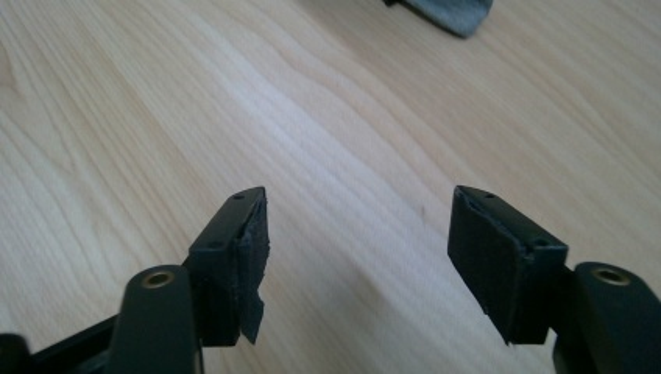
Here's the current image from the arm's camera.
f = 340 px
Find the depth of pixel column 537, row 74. Depth: 20.0 centimeters.
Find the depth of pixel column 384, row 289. Depth: 13.6 centimeters.
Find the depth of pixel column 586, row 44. Depth: 22.0 centimeters.
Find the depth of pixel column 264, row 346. Depth: 12.2 centimeters.
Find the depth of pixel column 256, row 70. Depth: 17.0 centimeters.
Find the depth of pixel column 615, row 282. Depth: 6.2 centimeters.
